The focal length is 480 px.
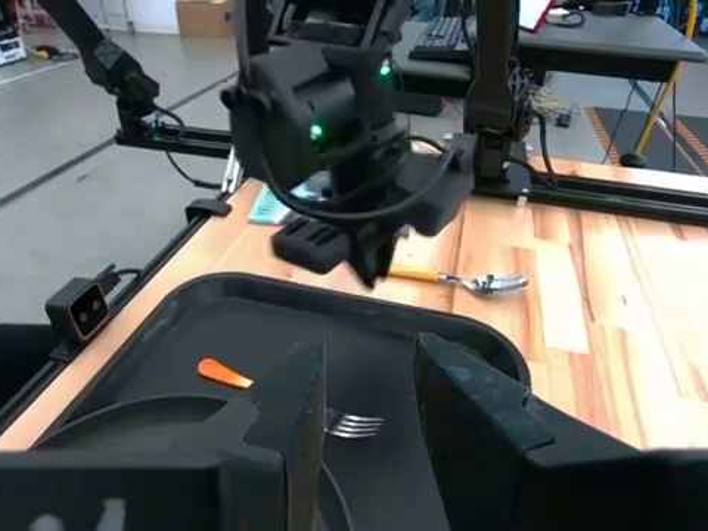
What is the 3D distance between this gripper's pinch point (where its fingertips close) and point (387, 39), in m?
0.241

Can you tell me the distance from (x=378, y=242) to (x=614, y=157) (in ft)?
9.976

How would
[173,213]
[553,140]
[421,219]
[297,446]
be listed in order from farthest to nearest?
[553,140], [173,213], [421,219], [297,446]

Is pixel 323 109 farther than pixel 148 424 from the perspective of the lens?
No

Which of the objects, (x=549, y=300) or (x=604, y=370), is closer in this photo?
(x=604, y=370)

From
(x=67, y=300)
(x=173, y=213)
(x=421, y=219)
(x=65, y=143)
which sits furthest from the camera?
(x=65, y=143)

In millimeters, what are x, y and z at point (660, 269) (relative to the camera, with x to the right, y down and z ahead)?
(372, 5, 596)

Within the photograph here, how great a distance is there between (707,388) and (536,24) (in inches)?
34.50

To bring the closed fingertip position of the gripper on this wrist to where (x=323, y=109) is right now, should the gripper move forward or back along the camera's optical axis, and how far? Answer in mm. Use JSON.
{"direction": "forward", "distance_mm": 172}

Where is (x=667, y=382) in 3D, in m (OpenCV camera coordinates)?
(0.286, 0.107, 0.447)

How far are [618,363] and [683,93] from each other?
468.1cm

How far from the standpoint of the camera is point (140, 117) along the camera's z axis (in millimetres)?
830

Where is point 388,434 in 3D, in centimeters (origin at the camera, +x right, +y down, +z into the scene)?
(2.7, 13.5, 38.1)

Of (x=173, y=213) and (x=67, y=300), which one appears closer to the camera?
(x=67, y=300)

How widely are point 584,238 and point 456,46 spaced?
725 millimetres

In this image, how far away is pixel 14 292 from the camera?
1.717 meters

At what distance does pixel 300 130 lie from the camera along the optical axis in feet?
0.875

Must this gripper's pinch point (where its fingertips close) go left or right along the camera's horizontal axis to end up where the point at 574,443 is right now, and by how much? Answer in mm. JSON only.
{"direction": "right", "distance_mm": 23}

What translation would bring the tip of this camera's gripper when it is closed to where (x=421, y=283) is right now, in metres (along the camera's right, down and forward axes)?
(0.071, 0.002, 0.439)

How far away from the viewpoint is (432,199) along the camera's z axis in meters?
0.337

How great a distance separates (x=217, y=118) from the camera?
319.6cm

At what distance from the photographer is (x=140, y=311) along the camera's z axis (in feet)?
1.581

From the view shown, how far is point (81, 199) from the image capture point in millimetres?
2299

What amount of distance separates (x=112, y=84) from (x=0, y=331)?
0.422 m

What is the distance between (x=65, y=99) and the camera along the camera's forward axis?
3.469 meters

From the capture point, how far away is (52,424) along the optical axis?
0.350 metres

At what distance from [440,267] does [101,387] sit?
38.0 cm
